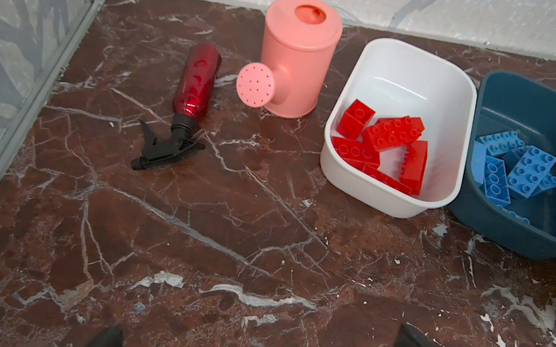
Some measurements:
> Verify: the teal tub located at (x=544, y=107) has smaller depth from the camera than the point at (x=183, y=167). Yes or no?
No.
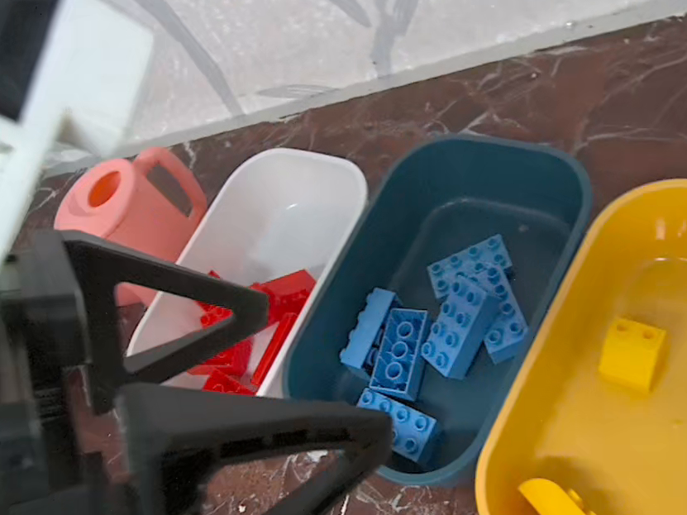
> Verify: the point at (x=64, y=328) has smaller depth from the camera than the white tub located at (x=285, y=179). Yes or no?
Yes.
